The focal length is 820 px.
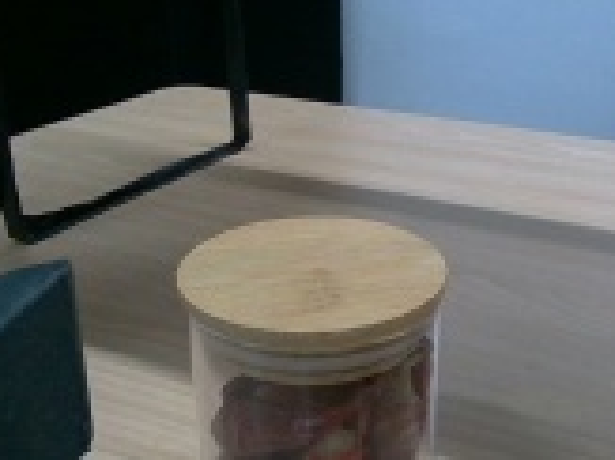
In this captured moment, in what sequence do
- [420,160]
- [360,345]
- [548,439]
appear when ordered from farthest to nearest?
[420,160] > [548,439] > [360,345]

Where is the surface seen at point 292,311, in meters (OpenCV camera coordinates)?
(-0.003, 0.019, 0.194)

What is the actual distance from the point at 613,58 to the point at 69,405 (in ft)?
6.700

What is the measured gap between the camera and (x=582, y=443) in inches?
12.23

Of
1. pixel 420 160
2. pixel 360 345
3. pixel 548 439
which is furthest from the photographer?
pixel 420 160

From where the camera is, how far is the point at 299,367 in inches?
7.52

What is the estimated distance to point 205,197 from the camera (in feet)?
1.929

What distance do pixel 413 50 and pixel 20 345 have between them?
6.904 ft

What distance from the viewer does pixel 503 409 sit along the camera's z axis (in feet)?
1.097

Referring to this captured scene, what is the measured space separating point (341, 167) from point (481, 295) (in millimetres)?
244

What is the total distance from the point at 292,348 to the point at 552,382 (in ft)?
0.664

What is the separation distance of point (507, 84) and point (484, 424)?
182.7 cm

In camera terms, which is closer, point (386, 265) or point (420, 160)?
point (386, 265)

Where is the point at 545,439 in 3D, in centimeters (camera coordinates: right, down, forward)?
(9.4, 8.2, 31.3)

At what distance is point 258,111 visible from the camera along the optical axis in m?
0.825

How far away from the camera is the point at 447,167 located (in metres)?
0.646

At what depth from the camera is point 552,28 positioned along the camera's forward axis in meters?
1.963

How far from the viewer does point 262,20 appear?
1.673m

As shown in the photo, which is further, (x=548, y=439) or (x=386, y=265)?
(x=548, y=439)

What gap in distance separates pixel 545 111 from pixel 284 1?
29.17 inches

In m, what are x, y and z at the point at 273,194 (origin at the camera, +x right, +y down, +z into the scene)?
(-0.023, -0.025, 0.596)

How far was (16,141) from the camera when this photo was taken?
2.408 ft

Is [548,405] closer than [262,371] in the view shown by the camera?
No
